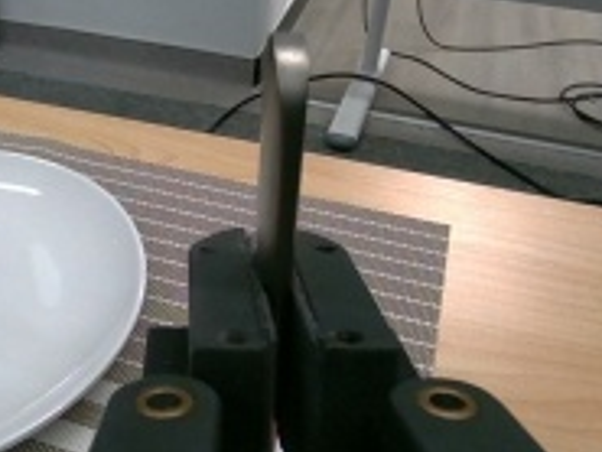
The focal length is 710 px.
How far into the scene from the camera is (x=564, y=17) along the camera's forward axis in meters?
2.403

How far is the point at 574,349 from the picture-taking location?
31.4cm

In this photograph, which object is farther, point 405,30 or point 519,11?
point 519,11

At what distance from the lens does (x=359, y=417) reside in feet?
0.258

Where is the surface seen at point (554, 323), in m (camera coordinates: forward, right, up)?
(0.325, 0.109, -0.043)

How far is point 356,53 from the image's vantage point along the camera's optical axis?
206.7 cm

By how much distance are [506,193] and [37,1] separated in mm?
1756

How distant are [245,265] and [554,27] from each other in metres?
2.444

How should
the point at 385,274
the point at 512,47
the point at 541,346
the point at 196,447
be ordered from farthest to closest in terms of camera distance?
the point at 512,47
the point at 385,274
the point at 541,346
the point at 196,447

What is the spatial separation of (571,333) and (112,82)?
1.706 meters

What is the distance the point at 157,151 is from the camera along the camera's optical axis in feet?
1.319

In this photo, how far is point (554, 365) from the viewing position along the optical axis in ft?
0.999

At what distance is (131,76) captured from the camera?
6.119ft

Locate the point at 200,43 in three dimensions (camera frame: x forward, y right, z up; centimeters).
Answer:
(182.2, -26.4, 47.0)

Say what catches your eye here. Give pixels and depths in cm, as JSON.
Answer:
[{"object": "metal utensil", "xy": [281, 144], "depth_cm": 8.7}]

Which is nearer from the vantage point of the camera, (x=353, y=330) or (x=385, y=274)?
(x=353, y=330)

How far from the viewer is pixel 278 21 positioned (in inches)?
78.14

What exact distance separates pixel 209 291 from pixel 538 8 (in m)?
2.588
